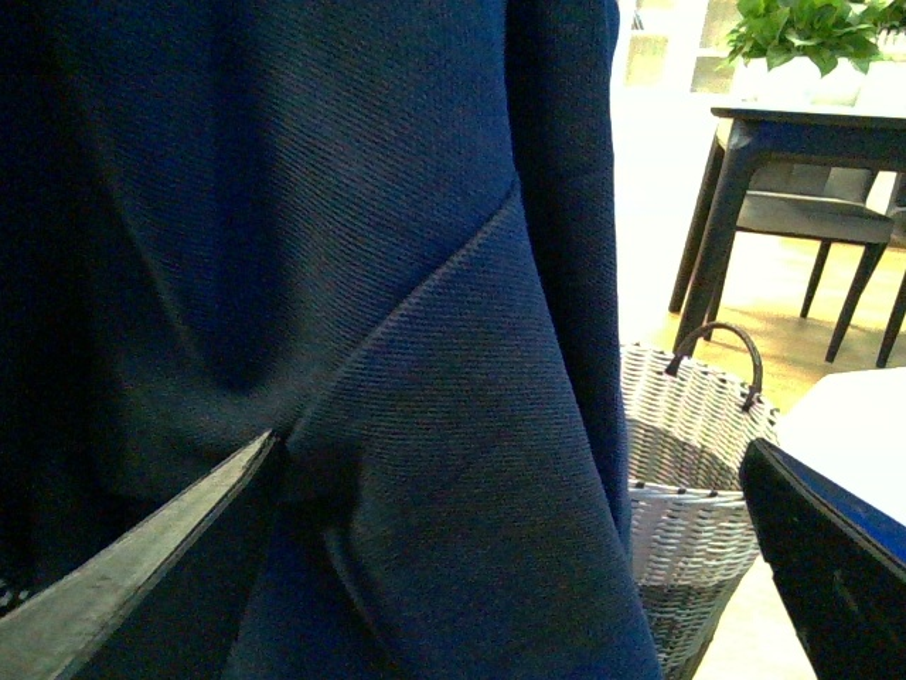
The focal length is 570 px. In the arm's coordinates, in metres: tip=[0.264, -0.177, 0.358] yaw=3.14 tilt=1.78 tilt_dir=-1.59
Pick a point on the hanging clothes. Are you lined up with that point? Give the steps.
Hanging clothes: pixel (356, 284)
Where the gripper would land, going straight down: (509, 450)
Error right in the image ≈ -0.021 m
Error up in the image ≈ -0.012 m (measured in the arm's xy plane; from this camera angle, the point appears above the landing spot)
Image right, in the arm's axes = (cos(yaw), sin(yaw)) = (cos(3.14), sin(3.14)) = (-1.000, 0.002)
Image up, in the arm's axes = (-sin(yaw), cos(yaw)) = (-0.002, -1.000)
Move = error right × image right + error up × image up = -0.021 × (-1.000, 0.002) + (-0.012) × (-0.002, -1.000) = (0.021, 0.012) m
New position = tip + move = (0.264, -0.177) + (0.021, 0.012) = (0.285, -0.165) m
Length of the move = √(0.021² + 0.012²) = 0.024 m
Lined up (within 0.02 m)? 0.024 ≥ 0.02, so no
